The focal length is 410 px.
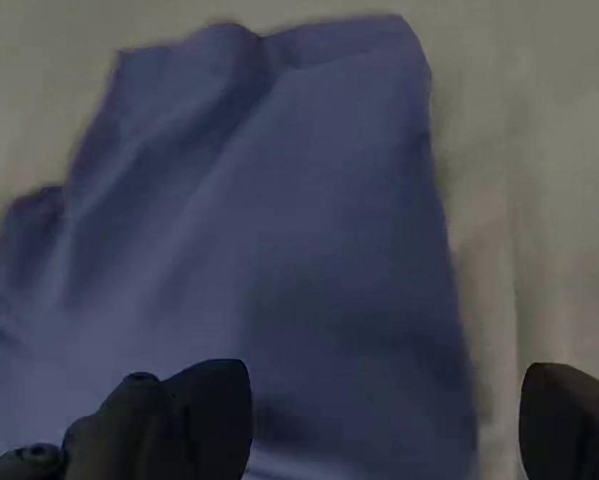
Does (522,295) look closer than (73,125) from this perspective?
Yes

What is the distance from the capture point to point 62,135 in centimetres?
19.5

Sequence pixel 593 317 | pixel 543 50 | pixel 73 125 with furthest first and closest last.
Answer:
pixel 73 125 → pixel 543 50 → pixel 593 317

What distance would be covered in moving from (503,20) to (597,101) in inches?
2.34

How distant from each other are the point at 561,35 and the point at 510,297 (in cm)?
12.4

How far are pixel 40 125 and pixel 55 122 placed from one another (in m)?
0.013

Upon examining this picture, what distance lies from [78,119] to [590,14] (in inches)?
10.42

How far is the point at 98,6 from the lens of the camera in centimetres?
23.9

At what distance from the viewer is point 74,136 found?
19.3 centimetres

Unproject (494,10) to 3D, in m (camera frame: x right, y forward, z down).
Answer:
(0.088, 0.154, -0.107)

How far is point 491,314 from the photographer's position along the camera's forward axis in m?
0.112

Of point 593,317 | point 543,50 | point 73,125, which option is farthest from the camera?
point 73,125

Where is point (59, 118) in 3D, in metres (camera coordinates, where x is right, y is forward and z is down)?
(-0.135, 0.198, -0.060)

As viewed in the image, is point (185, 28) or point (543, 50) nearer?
point (543, 50)

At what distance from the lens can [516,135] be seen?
0.129 metres

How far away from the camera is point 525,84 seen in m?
0.136

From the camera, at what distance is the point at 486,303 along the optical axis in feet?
0.374

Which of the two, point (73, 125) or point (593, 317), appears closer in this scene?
point (593, 317)

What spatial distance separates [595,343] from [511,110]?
0.294 feet

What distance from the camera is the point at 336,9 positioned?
0.616 feet

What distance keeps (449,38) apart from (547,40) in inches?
1.78

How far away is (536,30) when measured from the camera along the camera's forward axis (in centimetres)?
14.4

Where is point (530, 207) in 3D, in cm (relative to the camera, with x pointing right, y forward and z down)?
(7.5, 11.9, -0.9)
